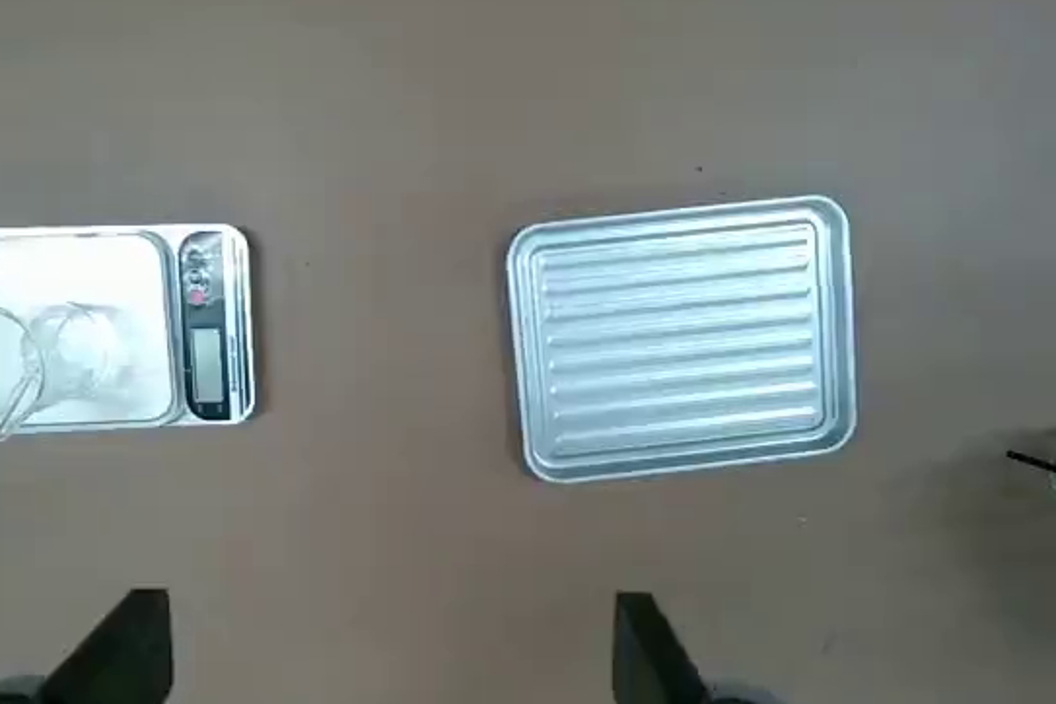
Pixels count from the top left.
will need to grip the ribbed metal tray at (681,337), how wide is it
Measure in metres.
Close to 0.258 metres.
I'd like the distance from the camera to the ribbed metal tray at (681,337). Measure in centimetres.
Roughly 57.8 centimetres.
